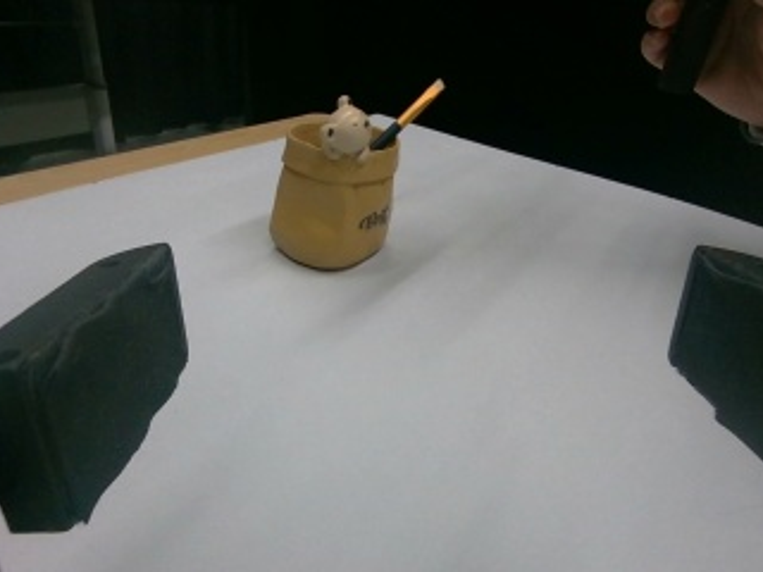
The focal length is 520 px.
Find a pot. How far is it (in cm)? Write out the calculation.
Pixel: (335, 201)
Endpoints: (278, 189), (390, 210)
Span in the image = √((390 − 278)² + (210 − 189)²) = 114 px
Physical span ≈ 7.3 cm
Depth = focal length × physical span / span in the image = 520 × 7.3 / 114 = 33.3 cm
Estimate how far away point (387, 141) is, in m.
0.328
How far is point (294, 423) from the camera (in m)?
0.223
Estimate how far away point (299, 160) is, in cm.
30.9
